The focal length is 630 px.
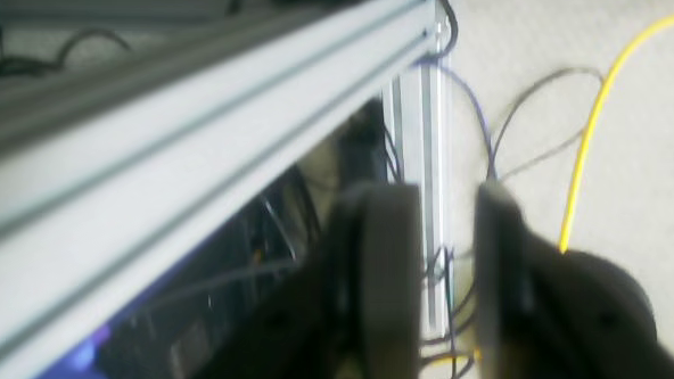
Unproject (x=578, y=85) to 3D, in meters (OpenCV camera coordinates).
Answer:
(0.226, -0.097, 0.567)

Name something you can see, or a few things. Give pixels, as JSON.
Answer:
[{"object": "aluminium rail", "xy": [56, 146]}]

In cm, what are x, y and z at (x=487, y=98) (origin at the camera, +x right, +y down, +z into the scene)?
(14.7, -8.7, 59.8)

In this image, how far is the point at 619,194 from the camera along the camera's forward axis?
1.909 feet

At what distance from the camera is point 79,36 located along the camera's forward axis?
0.693m

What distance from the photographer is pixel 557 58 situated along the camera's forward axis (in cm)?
56.5

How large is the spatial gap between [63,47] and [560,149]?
0.515m

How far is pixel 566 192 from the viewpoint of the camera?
60.3 cm

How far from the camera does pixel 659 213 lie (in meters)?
0.572

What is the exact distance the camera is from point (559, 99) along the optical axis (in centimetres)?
57.7

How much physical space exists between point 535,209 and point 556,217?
23 millimetres

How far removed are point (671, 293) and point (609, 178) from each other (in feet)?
0.470

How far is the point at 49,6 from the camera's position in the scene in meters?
0.701

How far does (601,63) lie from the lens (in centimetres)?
55.3
